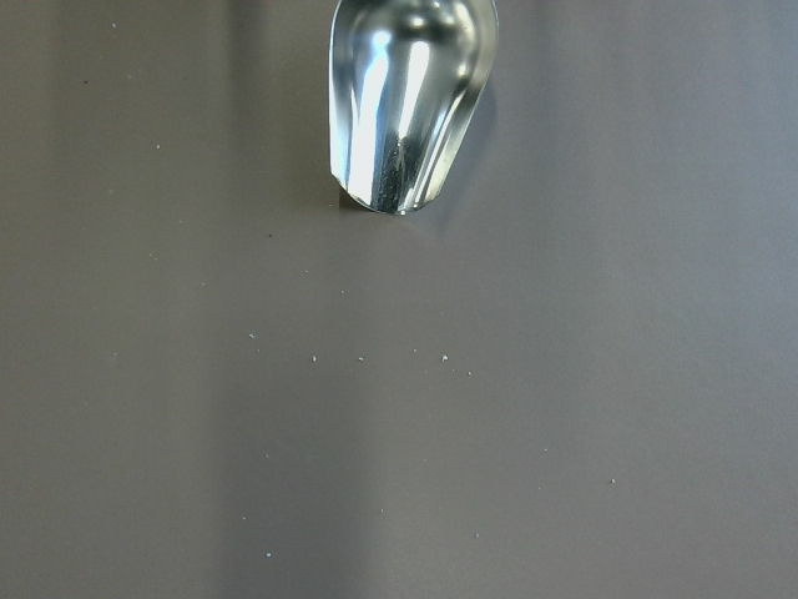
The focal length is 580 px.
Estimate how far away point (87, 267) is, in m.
0.372
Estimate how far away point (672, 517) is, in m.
0.331
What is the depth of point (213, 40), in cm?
38.2
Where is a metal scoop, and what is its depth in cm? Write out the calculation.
Position in the image: (412, 61)
Edges: (329, 107), (475, 107)
Apparent size = 475 − 329 = 146 px
Physical size ≈ 8.5 cm
Distance from the camera = focal length × physical size ÷ apparent size = 580 × 8.5 ÷ 146 = 33.8 cm
